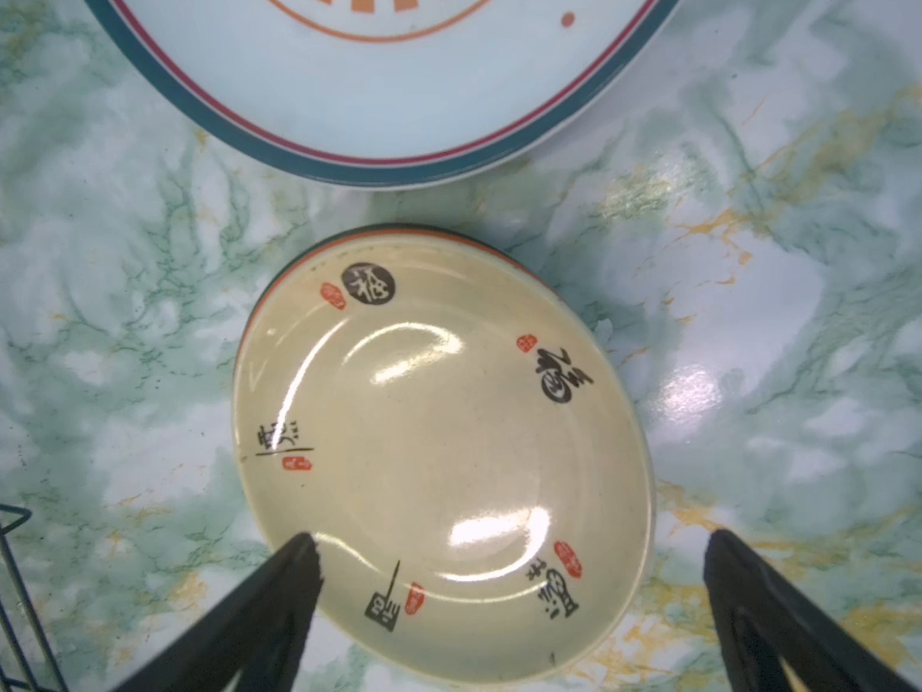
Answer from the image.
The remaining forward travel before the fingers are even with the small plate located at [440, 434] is 5.4 cm.
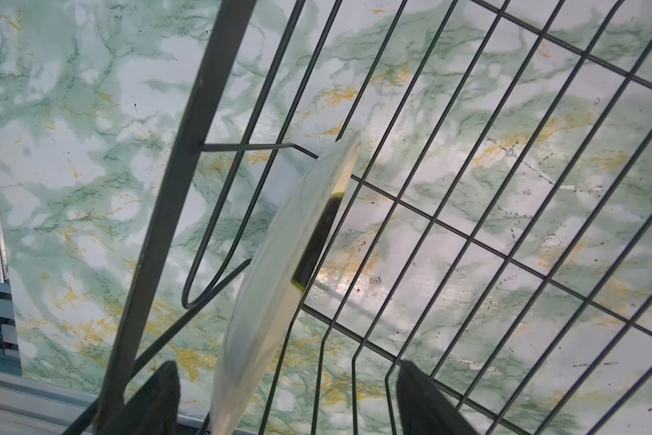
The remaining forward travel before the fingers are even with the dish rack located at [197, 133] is 3.0 cm.
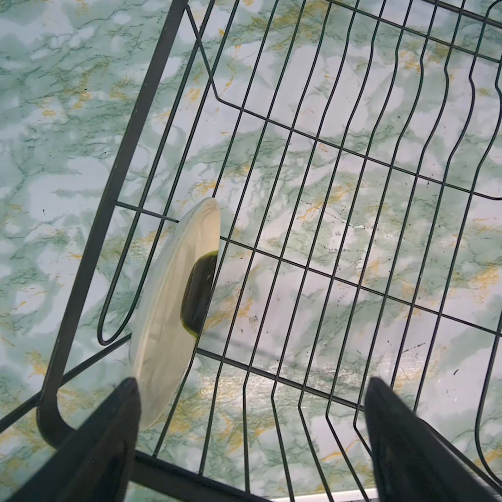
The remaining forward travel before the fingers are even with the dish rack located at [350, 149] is 25.5 cm.
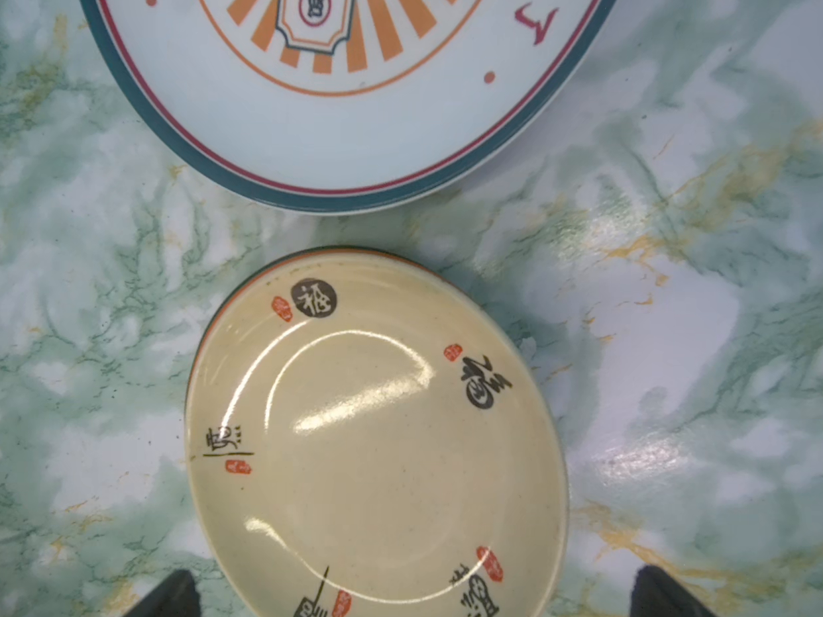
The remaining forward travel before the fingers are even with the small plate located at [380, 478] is 7.3 cm.
